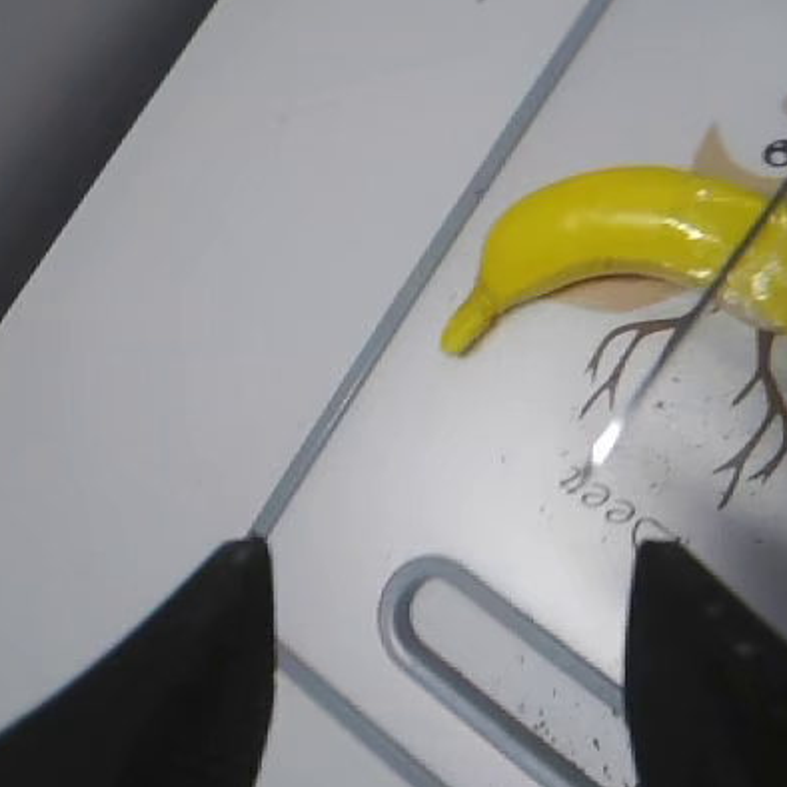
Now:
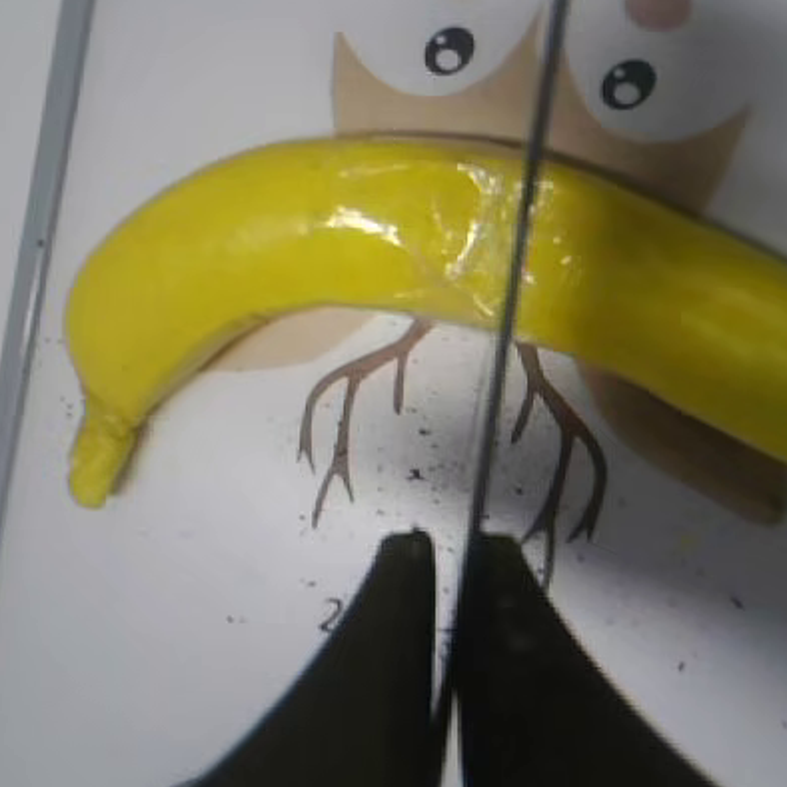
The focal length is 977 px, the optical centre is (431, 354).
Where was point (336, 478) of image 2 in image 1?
[606, 391]
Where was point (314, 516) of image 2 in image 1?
[582, 411]
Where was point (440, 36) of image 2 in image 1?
[778, 143]
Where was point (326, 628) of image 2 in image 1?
[564, 485]
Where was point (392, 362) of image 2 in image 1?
[670, 329]
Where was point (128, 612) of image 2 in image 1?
[439, 432]
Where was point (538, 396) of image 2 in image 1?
[761, 380]
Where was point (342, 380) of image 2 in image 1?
[633, 331]
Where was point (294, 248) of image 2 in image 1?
[651, 226]
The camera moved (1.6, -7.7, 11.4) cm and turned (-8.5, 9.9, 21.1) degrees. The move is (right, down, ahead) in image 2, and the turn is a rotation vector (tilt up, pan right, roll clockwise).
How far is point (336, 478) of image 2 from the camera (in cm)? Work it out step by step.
In image 1: (606, 391)
Lens distortion: small
With the camera's turn undone = (606, 391) rotated by (8.5, -9.9, -21.1) degrees = (415, 214)
Parallax in y = 214 - 478 = -264 px
Pixels from centre = 214 - 354 = -140 px
Depth = (focal length × move down - pixels from centre × move ahead) / parallax = (977 × (-7.7) - (-140) × 11.4) / (-264) = (-7522.9 - (-1596)) / (-264) = -5926.9 / (-264) = 22.5 cm
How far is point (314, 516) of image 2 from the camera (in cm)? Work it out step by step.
In image 1: (582, 411)
Lens distortion: small
With the camera's turn undone = (582, 411) rotated by (8.5, -9.9, -21.1) degrees = (400, 242)
Parallax in y = 242 - 516 = -274 px
Pixels from centre = 242 - 354 = -112 px
Depth = (focal length × move down - pixels from centre × move ahead) / parallax = (977 × (-7.7) - (-112) × 11.4) / (-274) = (-7522.9 - (-1276.8)) / (-274) = -6246.1 / (-274) = 22.8 cm
